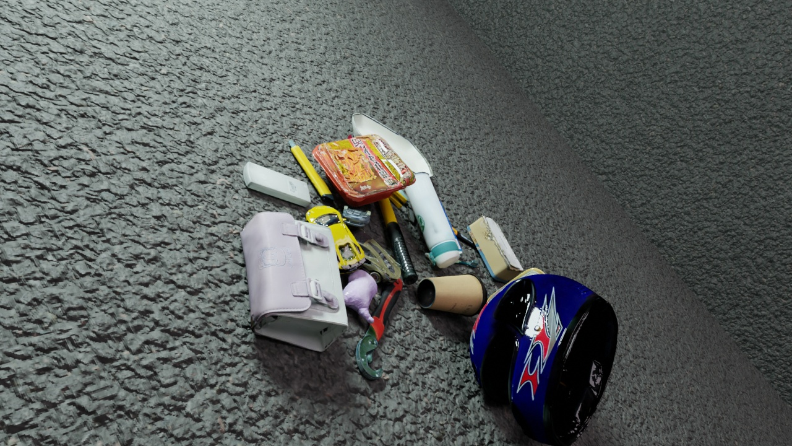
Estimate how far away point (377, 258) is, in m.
1.083
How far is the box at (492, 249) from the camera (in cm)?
146.2
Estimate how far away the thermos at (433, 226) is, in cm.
129.1
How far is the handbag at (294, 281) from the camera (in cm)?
88.8
